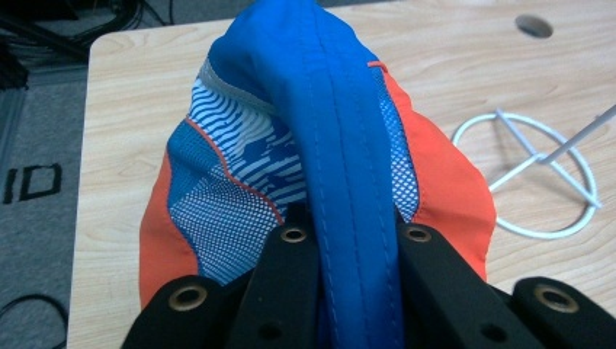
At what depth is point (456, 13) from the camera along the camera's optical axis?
1.386 feet

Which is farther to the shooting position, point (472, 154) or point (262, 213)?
point (472, 154)

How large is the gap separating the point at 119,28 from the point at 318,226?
1501 mm

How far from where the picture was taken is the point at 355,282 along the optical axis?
0.072m

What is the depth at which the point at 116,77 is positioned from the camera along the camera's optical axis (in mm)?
329

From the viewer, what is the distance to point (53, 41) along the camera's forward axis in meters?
1.011

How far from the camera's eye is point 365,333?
0.230 ft

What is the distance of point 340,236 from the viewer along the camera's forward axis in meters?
0.075

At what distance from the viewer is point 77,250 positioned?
0.793ft

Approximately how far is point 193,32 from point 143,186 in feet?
0.671

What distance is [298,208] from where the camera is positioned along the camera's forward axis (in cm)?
9.9

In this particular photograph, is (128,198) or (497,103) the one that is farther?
(497,103)

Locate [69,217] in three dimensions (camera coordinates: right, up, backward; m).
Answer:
(-0.659, -0.117, -0.861)

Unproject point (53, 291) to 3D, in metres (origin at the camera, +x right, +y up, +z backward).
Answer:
(-0.629, -0.288, -0.771)

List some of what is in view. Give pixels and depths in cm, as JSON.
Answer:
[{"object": "cap", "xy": [327, 137], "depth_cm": 8.3}]

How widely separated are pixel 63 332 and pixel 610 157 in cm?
104.7

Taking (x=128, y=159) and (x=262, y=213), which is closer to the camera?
(x=262, y=213)

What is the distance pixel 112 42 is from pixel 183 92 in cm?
11.7
